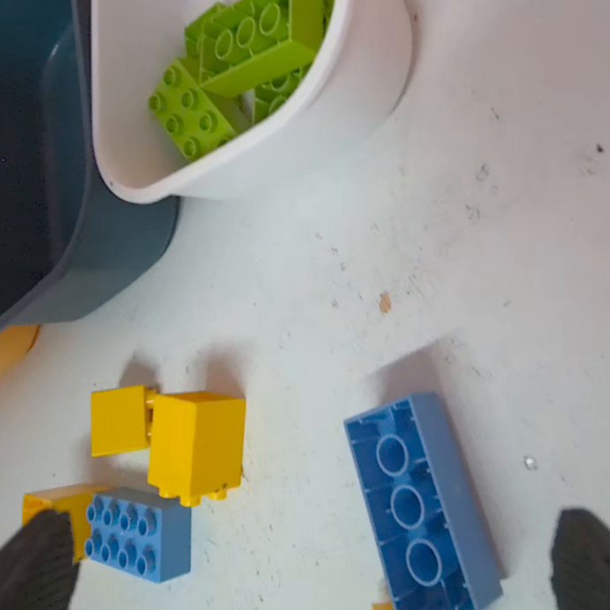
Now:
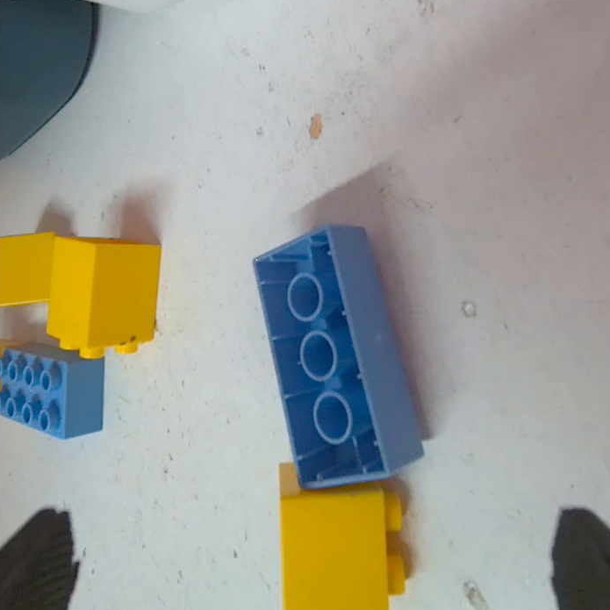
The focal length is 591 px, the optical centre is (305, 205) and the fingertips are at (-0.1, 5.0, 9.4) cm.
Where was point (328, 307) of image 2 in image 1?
[413, 464]
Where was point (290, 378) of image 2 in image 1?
[382, 526]
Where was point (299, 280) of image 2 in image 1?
[386, 440]
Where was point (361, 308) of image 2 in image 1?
[442, 465]
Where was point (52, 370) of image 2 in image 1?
[147, 516]
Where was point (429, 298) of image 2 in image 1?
[495, 452]
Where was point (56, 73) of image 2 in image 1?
[144, 244]
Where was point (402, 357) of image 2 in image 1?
[478, 506]
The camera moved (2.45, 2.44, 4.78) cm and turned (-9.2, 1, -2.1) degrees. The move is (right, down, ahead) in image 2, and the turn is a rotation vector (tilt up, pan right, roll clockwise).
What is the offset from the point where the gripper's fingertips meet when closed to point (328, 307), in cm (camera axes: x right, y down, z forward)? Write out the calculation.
Match in image 1: (413, 464)
Lens distortion: small
Corrected for the turn = (413, 464) rotated by (9.2, -1, 2.1) degrees = (389, 360)
Parallax in x = 389 - 328 = 61 px
Pixels from centre = 389 - 305 = 84 px
Depth = (focal length · move right - pixels from centre · move ahead) / parallax = (591 · 2.45 - 84 · 4.78) / 61 = (1447.95 - 401.52) / 61 = 1046.43 / 61 = 17.2 cm
Right of the camera ≈ 0.7 cm
Down from the camera ≈ 2.8 cm
Offset = (right, down, depth) - fingertips = (0.7, 2.8, 17.2) - (-0.1, 5.0, 9.4) = (0.8, -2.2, 7.8) cm
If I closed now, would that point be between the fingertips? no
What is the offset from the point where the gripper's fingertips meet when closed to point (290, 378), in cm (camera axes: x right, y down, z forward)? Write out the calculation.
Match in image 1: (382, 526)
Lens distortion: small
Corrected for the turn = (382, 526) rotated by (9.2, -1, 2.1) degrees = (357, 414)
Parallax in x = 357 - 290 = 67 px
Pixels from centre = 357 - 305 = 52 px
Depth = (focal length · move right - pixels from centre · move ahead) / parallax = (591 · 2.45 - 52 · 4.78) / 67 = (1447.95 - 248.56) / 67 = 1199.39 / 67 = 17.9 cm
Right of the camera ≈ -0.5 cm
Down from the camera ≈ 4.9 cm
Offset = (right, down, depth) - fingertips = (-0.5, 4.9, 17.9) - (-0.1, 5.0, 9.4) = (-0.4, -0.1, 8.5) cm
If I closed now, would that point be between the fingertips? no
